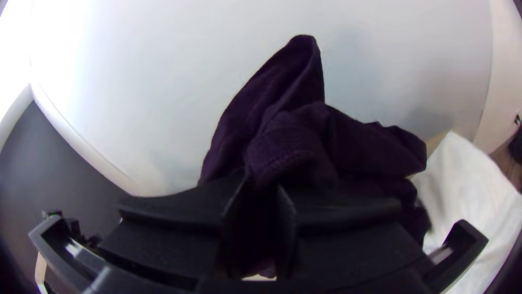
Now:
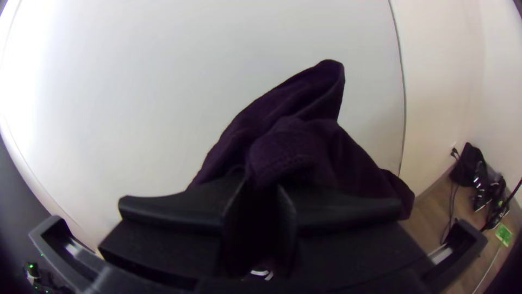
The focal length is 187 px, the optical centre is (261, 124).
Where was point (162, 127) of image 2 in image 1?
[253, 25]
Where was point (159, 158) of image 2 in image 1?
[244, 71]
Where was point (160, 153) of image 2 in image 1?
[245, 63]
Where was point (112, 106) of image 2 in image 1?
[177, 11]
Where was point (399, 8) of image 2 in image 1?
out of view
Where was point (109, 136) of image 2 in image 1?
[171, 53]
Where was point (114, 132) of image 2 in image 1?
[179, 44]
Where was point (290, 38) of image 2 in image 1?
out of view
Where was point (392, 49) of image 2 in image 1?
out of view
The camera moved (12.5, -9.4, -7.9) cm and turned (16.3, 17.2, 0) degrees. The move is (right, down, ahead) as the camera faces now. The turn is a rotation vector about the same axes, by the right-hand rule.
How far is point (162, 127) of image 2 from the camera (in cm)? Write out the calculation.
In image 1: (253, 25)
Lens distortion: too large to triangulate
Depth by eye ≈ 40.2 cm
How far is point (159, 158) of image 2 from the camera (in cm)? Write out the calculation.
In image 1: (244, 71)
Lens distortion: too large to triangulate
Depth by eye ≈ 44.2 cm
